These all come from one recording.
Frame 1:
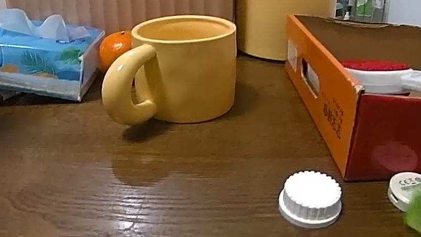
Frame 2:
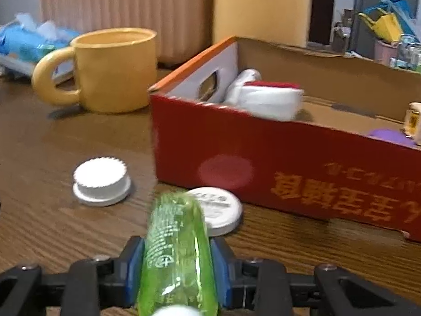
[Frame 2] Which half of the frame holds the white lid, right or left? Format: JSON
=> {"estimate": "left"}
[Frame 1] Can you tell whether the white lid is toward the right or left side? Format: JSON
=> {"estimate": "right"}
